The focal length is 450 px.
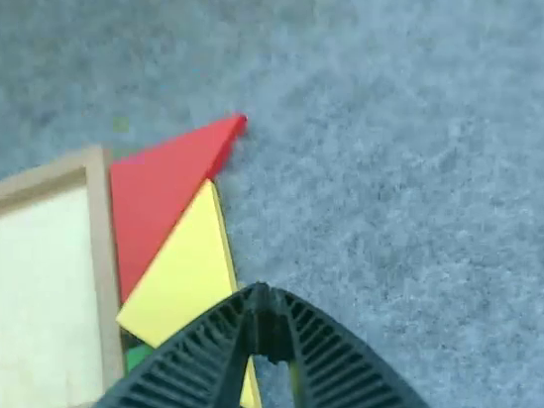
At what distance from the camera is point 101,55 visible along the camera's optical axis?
246 mm

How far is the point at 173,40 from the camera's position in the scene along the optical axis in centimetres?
23.4

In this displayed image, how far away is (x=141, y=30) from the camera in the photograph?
24.4 centimetres

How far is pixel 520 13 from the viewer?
0.178 m

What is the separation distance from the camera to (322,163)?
0.184 meters

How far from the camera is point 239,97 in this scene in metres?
0.209

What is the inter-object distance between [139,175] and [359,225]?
3.94 inches

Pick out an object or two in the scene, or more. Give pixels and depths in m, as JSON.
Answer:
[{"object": "red triangle", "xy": [163, 178], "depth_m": 0.197}]

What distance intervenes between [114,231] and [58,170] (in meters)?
0.043

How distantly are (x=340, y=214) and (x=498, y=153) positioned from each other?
0.205ft

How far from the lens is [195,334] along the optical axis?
10.0 cm

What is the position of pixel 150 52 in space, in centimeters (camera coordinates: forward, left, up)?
(23.6, 6.2, 7.7)

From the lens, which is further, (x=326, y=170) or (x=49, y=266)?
(x=49, y=266)

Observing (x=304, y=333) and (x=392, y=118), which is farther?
(x=392, y=118)

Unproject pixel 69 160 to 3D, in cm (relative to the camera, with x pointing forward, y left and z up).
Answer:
(21.6, 9.4, 2.0)

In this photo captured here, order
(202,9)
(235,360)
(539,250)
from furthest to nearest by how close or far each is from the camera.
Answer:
(202,9) → (539,250) → (235,360)

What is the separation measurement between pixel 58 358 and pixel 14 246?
6.2 cm

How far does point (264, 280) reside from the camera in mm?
174
